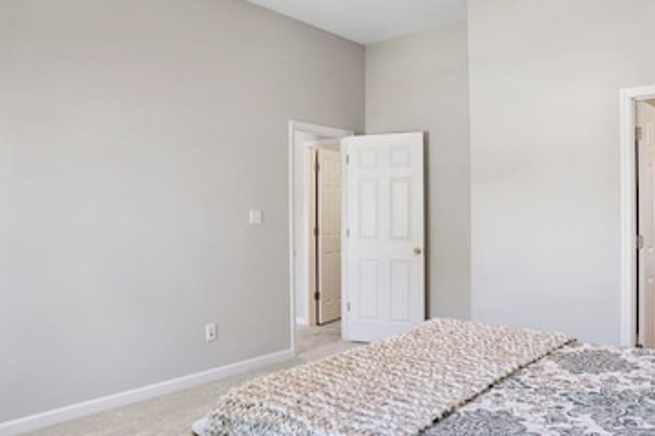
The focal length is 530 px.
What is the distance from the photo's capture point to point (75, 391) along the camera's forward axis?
3.19 metres

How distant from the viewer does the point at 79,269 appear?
3.20m

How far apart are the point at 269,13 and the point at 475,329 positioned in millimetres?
3087

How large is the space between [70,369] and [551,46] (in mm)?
3779

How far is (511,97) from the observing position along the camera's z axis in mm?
3834

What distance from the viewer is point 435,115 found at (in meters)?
4.81

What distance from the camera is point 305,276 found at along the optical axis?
18.9ft

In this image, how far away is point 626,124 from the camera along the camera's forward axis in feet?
11.0

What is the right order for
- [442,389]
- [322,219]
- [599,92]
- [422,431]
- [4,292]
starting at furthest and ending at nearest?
[322,219]
[599,92]
[4,292]
[442,389]
[422,431]

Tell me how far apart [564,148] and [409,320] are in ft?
6.62

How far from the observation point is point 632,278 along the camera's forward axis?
3.36 meters

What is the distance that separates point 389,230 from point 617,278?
1.97m

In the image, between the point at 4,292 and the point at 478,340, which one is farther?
the point at 4,292

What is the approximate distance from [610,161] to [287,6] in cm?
266

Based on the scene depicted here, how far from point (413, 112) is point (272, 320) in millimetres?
2317

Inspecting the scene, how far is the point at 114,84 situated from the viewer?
11.0ft

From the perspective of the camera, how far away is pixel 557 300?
3643mm

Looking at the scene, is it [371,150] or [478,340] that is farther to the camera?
[371,150]

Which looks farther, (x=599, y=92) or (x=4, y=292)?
(x=599, y=92)

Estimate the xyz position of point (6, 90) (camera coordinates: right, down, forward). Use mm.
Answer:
(-1781, -709, 2900)

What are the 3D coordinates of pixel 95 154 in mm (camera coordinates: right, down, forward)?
(-1443, -398, 3262)

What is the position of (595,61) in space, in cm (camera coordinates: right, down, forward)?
(177, -104, 347)

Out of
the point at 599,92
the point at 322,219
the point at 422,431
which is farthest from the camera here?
the point at 322,219
